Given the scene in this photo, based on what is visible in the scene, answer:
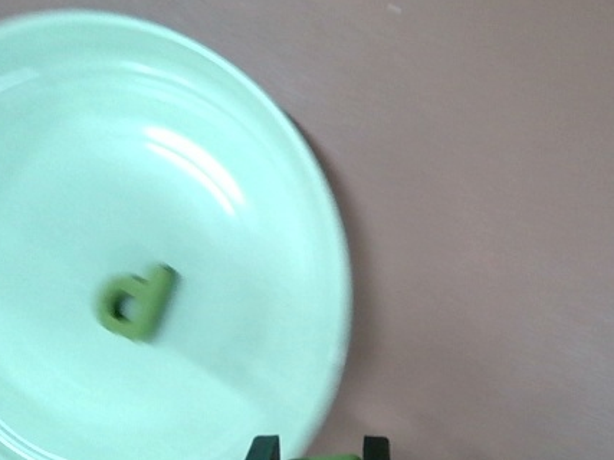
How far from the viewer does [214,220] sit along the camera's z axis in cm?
22.6

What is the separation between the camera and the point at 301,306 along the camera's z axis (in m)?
0.213

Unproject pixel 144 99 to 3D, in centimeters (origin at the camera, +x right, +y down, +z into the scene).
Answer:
(-6.3, -5.0, 22.8)

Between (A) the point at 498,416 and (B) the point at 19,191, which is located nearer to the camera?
(A) the point at 498,416

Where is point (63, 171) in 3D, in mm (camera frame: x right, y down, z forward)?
(-98, -23, 237)

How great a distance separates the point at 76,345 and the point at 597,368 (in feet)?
0.691

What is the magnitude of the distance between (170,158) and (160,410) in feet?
0.336

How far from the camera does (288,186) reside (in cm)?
21.3

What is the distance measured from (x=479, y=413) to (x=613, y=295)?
6.9 centimetres

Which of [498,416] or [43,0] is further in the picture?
[43,0]

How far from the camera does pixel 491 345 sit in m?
0.211

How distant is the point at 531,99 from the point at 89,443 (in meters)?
0.226

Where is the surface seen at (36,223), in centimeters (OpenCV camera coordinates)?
(-11.0, -0.2, 23.9)

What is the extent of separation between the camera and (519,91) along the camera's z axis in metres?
0.212

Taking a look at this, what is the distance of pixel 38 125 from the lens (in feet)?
0.772

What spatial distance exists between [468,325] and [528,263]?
0.110ft

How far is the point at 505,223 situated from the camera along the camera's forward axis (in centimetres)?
21.2

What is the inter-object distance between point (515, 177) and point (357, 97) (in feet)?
0.226

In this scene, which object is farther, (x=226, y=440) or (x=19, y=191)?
(x=19, y=191)

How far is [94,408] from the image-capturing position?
234 mm

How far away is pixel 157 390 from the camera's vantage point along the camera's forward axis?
9.04 inches
